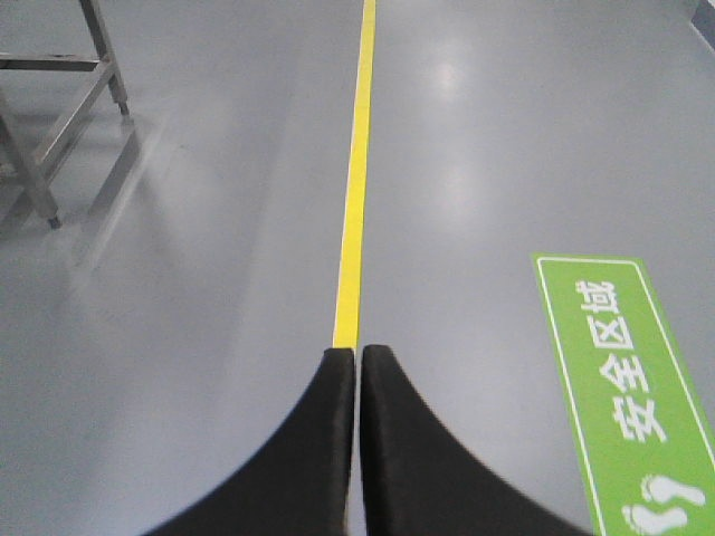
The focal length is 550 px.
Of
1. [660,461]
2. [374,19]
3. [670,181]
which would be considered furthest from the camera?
[374,19]

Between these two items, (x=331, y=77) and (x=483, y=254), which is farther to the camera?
(x=331, y=77)

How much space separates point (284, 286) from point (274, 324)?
0.119 m

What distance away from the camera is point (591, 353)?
1281 mm

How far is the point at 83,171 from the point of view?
1.695 metres

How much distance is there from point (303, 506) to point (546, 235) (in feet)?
5.153

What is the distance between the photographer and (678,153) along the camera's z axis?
6.017ft

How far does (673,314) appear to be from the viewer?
1.366 meters

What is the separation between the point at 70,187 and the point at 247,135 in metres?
0.556

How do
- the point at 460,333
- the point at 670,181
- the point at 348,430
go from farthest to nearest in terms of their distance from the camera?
1. the point at 670,181
2. the point at 460,333
3. the point at 348,430

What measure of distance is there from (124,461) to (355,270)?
67.5 cm

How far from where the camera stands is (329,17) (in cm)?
247.9

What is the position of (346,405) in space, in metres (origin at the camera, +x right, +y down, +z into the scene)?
(-0.002, 0.031, 0.109)

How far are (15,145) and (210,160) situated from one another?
548 millimetres

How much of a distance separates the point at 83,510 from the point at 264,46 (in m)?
1.831

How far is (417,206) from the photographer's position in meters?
1.617

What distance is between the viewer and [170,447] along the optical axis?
1.101m

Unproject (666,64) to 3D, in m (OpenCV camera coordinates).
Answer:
(1.248, -0.750, 2.252)

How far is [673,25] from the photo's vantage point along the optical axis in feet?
8.230

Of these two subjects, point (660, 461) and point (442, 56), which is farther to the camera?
point (442, 56)

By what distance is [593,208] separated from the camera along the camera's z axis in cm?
163.3

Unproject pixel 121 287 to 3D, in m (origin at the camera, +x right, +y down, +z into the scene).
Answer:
(-0.588, 0.095, 1.381)

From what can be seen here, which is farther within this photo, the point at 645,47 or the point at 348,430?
the point at 645,47
